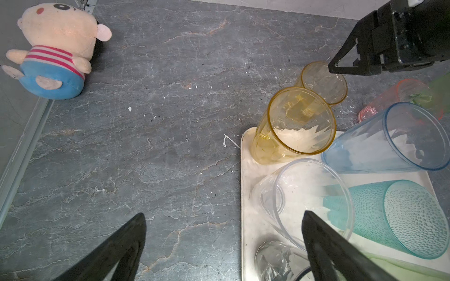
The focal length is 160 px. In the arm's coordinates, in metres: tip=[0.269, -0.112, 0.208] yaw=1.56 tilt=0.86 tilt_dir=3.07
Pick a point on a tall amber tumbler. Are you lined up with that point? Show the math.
Tall amber tumbler: at (277, 142)
Going straight down, the gripper lands at: (214, 210)
Offset right in the picture ≈ 0.066 m
Offset up in the picture ≈ 0.070 m
Picture right, in the arm's axes = (cos(yaw), sin(yaw)) = (cos(1.56), sin(1.56)) = (0.011, 1.000)
Picture up, in the arm's axes = (-sin(yaw), cos(yaw)) = (-1.000, 0.011)
Move = offset right * picture right + offset up * picture up = 0.066 * (0.011, 1.000) + 0.070 * (-1.000, 0.011) = (-0.069, 0.067) m
New position = tip + move = (0.269, -0.112) + (-0.069, 0.067) = (0.200, -0.045) m
Distance to move = sqrt((-0.069)^2 + 0.067^2) = 0.096 m
Lined up (within 0.02 m)? 0.096 >= 0.02, so no
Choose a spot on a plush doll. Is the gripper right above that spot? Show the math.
Plush doll: at (61, 30)
Going straight down, the gripper lands at: (214, 210)
Offset right in the picture ≈ -0.276 m
Offset up in the picture ≈ 0.274 m
Picture right, in the arm's axes = (cos(yaw), sin(yaw)) = (cos(1.56), sin(1.56)) = (0.011, 1.000)
Picture up, in the arm's axes = (-sin(yaw), cos(yaw)) = (-1.000, 0.011)
Move = offset right * picture right + offset up * picture up = -0.276 * (0.011, 1.000) + 0.274 * (-1.000, 0.011) = (-0.277, -0.273) m
New position = tip + move = (0.269, -0.112) + (-0.277, -0.273) = (-0.008, -0.385) m
Distance to move = sqrt((-0.277)^2 + (-0.273)^2) = 0.389 m
Lined up (within 0.02 m)? 0.389 >= 0.02, so no
